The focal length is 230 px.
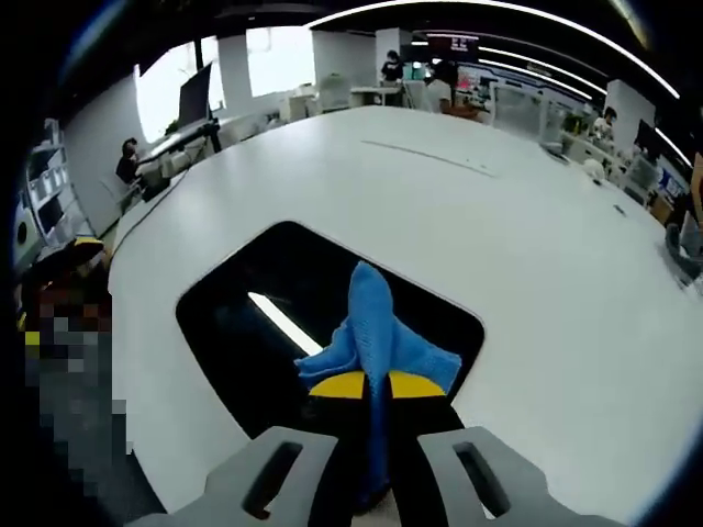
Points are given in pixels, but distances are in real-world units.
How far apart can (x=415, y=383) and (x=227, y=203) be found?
341mm

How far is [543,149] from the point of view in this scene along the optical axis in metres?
0.564

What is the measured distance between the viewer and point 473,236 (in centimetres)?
21.9

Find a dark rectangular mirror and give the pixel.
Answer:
(253, 329)

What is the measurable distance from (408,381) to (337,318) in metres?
0.075

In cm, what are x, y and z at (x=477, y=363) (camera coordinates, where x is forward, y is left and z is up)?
(12.9, -7.2, -6.2)

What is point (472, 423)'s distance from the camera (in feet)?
0.339

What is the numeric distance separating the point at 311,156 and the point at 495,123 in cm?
158.8

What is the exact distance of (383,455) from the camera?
0.076 m

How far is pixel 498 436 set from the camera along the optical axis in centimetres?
9.5

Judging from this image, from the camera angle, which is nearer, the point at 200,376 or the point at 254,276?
the point at 200,376

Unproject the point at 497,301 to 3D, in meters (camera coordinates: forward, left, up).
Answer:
(0.163, -0.105, -0.026)

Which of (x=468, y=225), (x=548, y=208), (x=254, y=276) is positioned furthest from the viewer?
(x=548, y=208)

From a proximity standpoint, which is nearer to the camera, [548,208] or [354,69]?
[548,208]

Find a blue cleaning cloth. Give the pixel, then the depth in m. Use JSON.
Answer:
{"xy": [378, 329], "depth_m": 0.111}

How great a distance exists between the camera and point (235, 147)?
1.887 feet

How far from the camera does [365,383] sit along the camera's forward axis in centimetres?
9.3

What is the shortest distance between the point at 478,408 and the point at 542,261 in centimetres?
16.9

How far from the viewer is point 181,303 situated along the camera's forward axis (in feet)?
0.542

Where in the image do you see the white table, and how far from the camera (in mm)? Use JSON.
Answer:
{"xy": [527, 275], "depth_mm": 181}
